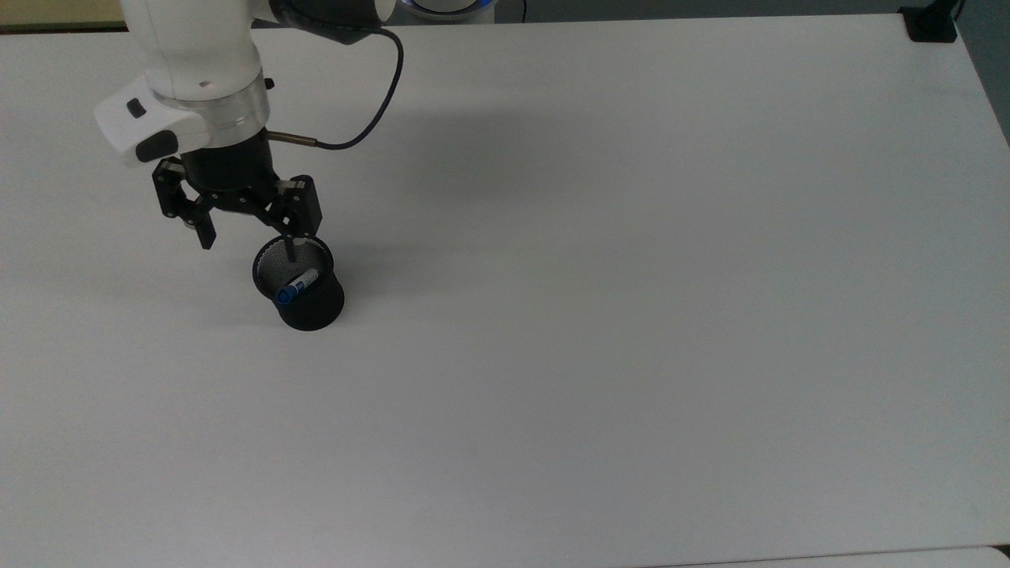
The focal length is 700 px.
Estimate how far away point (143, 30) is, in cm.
48.6
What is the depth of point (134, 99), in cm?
54.5
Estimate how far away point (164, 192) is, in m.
0.659
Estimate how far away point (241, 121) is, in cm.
56.0
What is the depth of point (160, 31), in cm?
48.3
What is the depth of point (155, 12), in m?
0.472
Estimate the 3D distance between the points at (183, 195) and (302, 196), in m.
0.137
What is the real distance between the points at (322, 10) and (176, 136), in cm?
14.9
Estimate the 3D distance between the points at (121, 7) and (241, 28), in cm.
7.7
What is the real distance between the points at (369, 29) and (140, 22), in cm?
16.5
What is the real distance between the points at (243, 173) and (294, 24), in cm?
13.3
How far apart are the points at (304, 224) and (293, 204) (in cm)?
2.6
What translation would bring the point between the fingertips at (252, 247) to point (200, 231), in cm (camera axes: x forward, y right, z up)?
-2.8, -4.2, 1.4
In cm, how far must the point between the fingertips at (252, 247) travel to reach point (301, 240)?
6.0
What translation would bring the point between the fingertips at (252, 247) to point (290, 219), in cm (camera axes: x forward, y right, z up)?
-3.1, 5.0, 2.6
